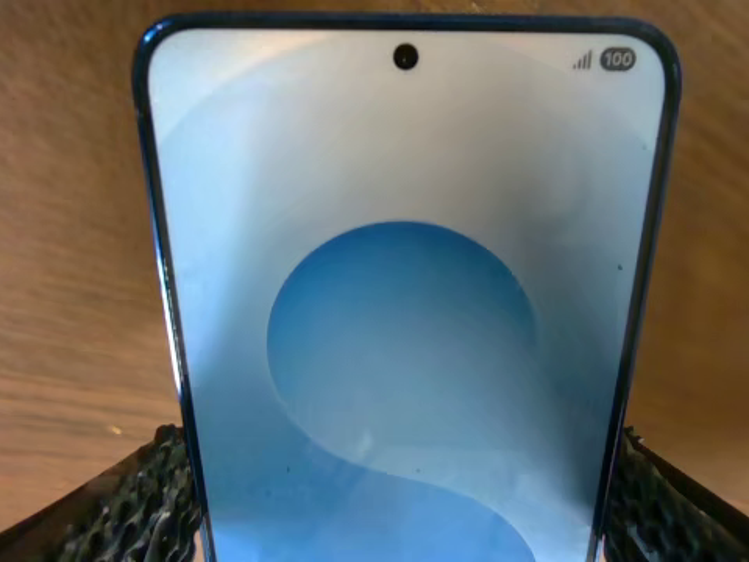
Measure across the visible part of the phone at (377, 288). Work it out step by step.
Physical size ≈ 7.3 cm
Edge pixels: (163, 288), (645, 288)
Size in the image = 645 - 163 = 482 px
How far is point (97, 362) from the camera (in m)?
0.145
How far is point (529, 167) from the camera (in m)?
0.069
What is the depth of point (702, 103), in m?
0.166
